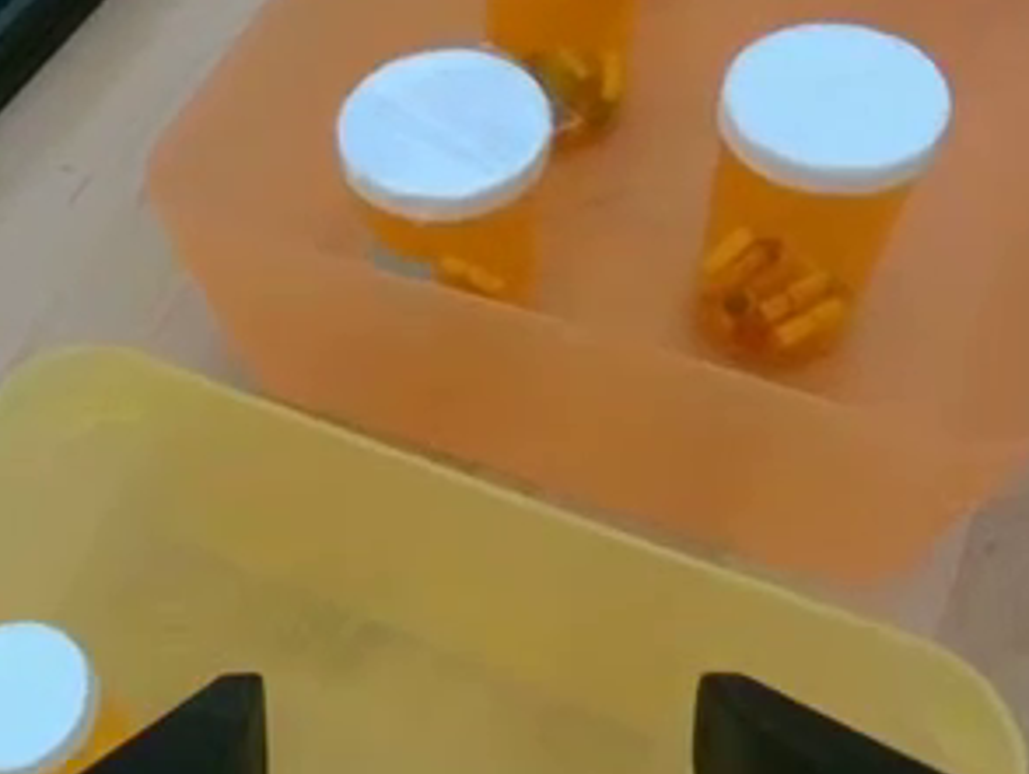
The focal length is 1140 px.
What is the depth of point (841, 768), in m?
0.08
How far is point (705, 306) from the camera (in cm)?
28.1
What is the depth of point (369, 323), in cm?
23.5
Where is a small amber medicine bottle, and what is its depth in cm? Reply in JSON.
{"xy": [838, 96], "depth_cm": 23.0}
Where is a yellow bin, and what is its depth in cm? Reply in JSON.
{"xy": [481, 639], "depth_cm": 24.7}
